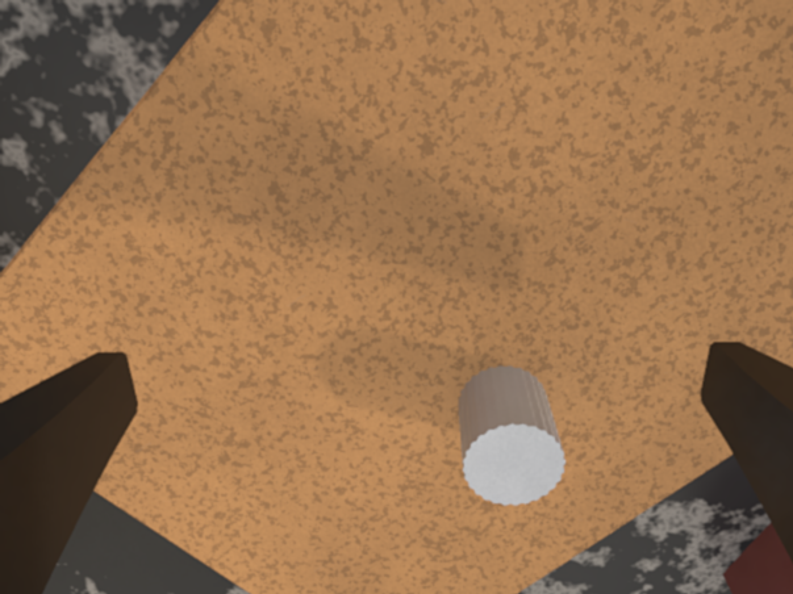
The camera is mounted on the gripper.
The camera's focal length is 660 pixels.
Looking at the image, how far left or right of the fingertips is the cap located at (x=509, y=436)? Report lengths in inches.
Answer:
Just about 0.7 in to the right.
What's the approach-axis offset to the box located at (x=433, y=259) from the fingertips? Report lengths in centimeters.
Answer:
Roughly 2.5 cm.
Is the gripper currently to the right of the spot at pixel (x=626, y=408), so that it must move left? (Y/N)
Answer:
N
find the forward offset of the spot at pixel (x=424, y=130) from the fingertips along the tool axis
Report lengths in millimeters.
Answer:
Roughly 25 mm.
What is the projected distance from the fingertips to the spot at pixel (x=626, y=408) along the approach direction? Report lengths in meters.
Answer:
Roughly 0.025 m ahead of the tips.
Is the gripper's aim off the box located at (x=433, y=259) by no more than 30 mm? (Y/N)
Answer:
Y
